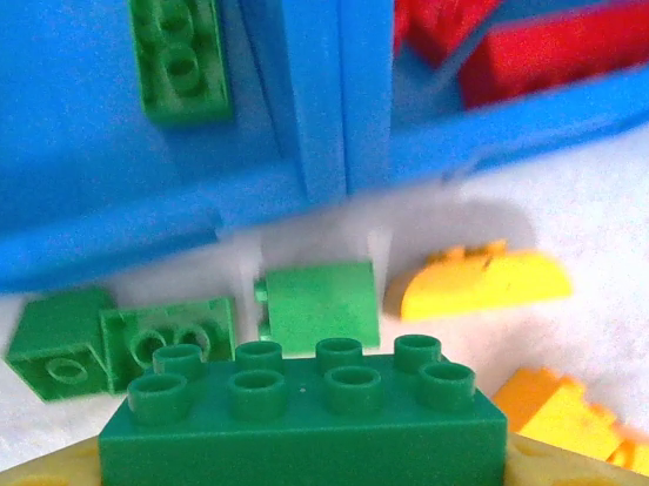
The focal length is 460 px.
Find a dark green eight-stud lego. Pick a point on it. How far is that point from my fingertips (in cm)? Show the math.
Where the fingertips would meet: at (307, 457), depth: about 9.3 cm
Dark green eight-stud lego: at (301, 452), depth: about 7.2 cm
Forward = object depth - fingertip depth = 7.2 - 9.3 = -2.1 cm
Right of the fingertips: about -0.1 cm
Down from the fingertips: about -0.9 cm
Distance = sqrt(forward^2 + right^2 + down^2) = sqrt((-2.1)^2 + (-0.1)^2 + (-0.9)^2) = 2.3 cm
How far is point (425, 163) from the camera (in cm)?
13.9
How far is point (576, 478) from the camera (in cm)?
6.9
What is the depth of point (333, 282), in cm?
16.3
